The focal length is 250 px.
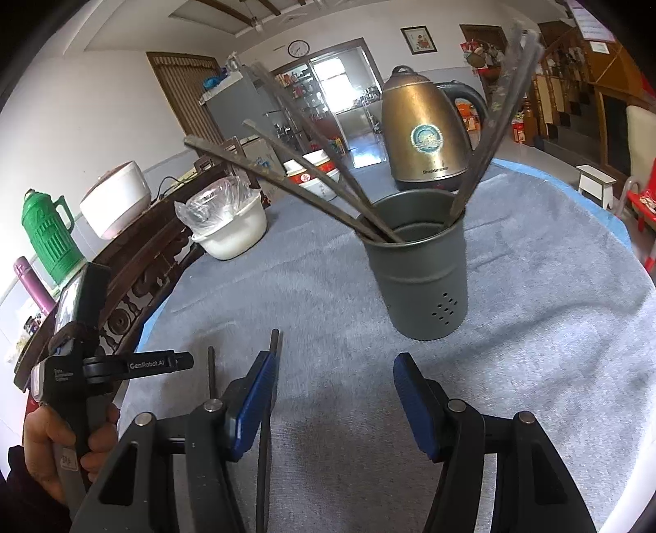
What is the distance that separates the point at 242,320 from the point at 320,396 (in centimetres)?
17.8

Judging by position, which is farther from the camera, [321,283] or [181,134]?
[181,134]

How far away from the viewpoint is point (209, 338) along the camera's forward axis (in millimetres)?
325

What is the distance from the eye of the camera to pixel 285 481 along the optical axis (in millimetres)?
147

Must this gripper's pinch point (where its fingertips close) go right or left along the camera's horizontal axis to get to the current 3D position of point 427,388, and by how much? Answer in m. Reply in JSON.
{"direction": "right", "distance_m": 0.036}

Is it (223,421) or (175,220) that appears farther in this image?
(175,220)

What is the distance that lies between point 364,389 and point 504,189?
0.375 meters

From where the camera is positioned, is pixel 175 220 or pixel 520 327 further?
pixel 175 220

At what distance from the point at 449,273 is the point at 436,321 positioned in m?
0.044

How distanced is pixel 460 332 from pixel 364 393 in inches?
3.71

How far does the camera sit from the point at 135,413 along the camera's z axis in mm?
253

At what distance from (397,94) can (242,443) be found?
45.6 cm

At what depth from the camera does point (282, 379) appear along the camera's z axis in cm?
22.6

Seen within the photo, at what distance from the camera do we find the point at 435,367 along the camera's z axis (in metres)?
0.178

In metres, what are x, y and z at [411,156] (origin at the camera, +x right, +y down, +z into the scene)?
(0.130, -0.219, 0.358)

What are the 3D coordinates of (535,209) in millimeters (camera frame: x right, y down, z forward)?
(284, -112, 253)

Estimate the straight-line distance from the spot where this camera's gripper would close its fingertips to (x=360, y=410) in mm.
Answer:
75

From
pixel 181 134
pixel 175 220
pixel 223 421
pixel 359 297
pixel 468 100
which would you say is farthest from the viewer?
pixel 181 134

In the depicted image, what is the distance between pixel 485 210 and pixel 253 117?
2.900 meters

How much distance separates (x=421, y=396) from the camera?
8.4cm

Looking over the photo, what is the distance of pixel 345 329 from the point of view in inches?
9.65

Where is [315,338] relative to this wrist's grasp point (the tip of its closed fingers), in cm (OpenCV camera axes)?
(-1.8, 1.3, 12.2)

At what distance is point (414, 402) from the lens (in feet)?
0.286

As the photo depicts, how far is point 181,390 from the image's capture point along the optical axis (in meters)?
0.262

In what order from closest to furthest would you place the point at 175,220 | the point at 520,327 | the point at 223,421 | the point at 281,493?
the point at 223,421 < the point at 281,493 < the point at 520,327 < the point at 175,220

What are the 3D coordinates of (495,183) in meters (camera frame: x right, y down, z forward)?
(0.281, -0.182, 0.337)

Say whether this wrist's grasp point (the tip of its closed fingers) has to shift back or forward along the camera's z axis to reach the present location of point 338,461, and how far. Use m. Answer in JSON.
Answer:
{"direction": "forward", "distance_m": 0.021}
